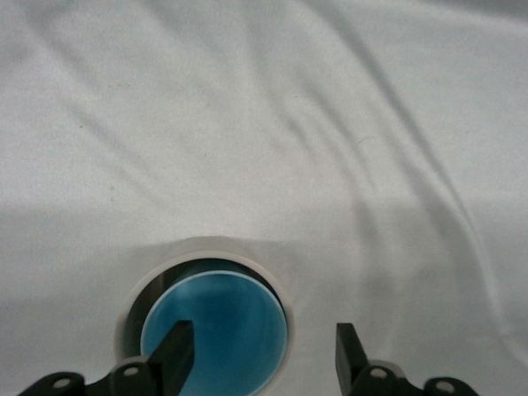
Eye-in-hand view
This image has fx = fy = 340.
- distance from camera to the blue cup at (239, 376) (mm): 200
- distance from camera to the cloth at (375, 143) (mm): 283
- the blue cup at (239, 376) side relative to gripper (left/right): left
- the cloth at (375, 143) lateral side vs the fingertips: right
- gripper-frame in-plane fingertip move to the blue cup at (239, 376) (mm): left 17, then down 34
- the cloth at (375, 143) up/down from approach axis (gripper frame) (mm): up 111
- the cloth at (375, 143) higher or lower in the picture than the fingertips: higher
